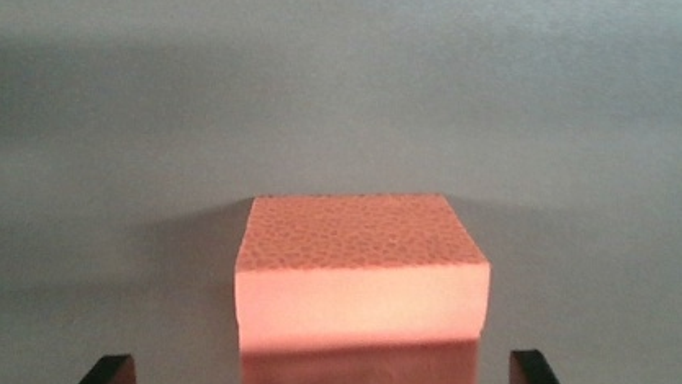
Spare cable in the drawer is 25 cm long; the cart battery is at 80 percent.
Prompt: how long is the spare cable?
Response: 25 cm

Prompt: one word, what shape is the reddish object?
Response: Cuboid

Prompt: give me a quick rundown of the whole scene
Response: An orange-red object with a textured top sits on a plain grey surface, near the bottom middle of the view. Two dark gripper tips show at the bottom edge, one on either side of it. Nothing else is on the surface.

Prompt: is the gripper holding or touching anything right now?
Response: No, the two dark fingertips at the bottom are apart and not touching anything.

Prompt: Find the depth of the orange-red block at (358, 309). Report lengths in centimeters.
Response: It's roughly 14.1 centimeters from the lens.

